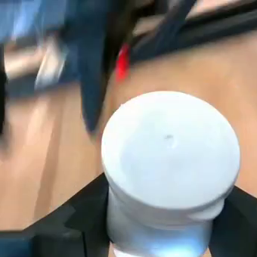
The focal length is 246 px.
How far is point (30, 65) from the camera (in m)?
0.48
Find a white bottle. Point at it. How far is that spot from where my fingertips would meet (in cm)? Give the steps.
Where the fingertips would meet: pixel (155, 181), depth ≈ 11.0 cm
White bottle: pixel (170, 162), depth ≈ 6.9 cm
Forward = object depth - fingertip depth = 6.9 - 11.0 = -4.1 cm
Right of the fingertips ≈ 0.0 cm
Down from the fingertips ≈ -1.2 cm
Distance = √(forward² + right² + down²) = √((-4.1)² + 0.0² + (-1.2)²) = 4.3 cm
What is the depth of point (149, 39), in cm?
38.7
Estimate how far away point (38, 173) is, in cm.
30.6
